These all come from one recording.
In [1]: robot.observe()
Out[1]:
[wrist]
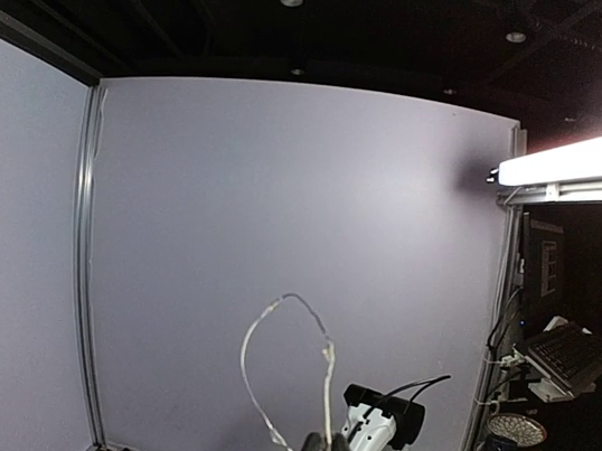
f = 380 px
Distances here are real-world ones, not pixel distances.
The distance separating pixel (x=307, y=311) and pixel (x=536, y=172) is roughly 55.2 centimetres.
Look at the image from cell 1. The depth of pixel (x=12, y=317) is 58.8 centimetres.
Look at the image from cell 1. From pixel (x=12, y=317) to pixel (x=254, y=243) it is 54.8 centimetres.
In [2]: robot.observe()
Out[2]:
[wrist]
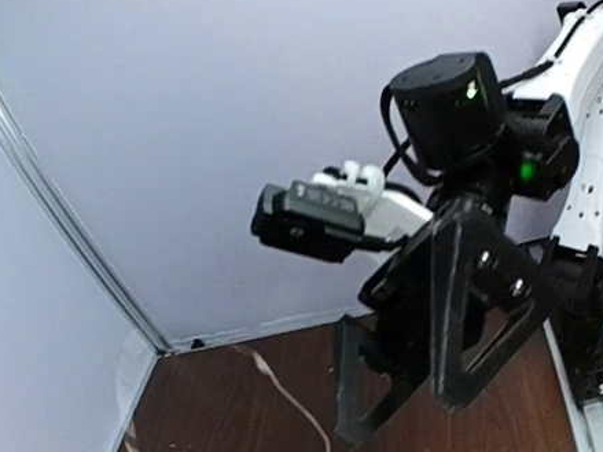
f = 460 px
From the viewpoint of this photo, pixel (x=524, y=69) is 53.8 centimetres away.
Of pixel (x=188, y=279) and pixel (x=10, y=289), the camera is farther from pixel (x=188, y=279).
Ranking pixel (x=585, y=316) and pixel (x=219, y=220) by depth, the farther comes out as pixel (x=219, y=220).
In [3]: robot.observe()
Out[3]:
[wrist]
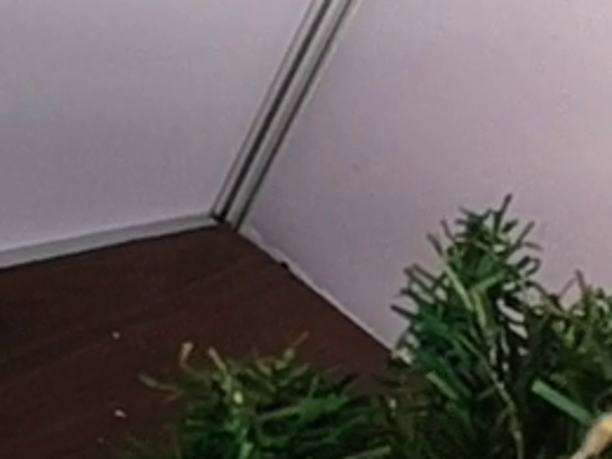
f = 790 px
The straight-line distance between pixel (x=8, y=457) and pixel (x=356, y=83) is 53.7 centimetres.
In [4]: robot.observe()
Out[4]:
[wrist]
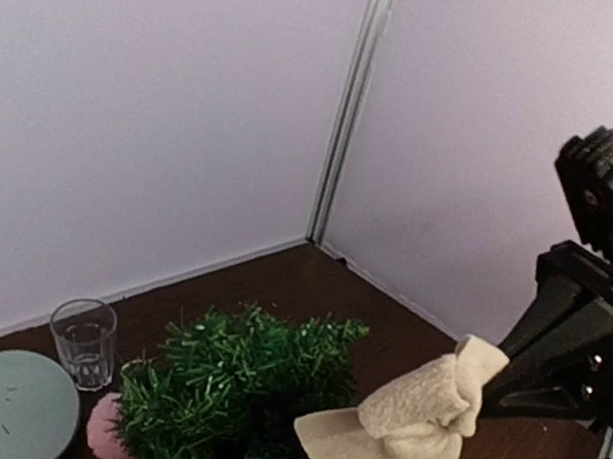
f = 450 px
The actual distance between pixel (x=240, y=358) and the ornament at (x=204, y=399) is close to 3.2 centimetres.
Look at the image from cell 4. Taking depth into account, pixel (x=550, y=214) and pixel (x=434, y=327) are 29.0 centimetres apart.
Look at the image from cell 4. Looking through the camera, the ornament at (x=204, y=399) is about 24.6 centimetres away.
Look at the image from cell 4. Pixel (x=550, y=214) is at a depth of 66.8 centimetres.
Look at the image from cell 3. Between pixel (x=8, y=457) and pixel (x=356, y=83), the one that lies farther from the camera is pixel (x=356, y=83).
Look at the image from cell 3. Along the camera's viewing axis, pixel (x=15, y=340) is 50.6 centimetres out.
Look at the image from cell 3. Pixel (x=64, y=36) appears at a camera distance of 54.8 centimetres.
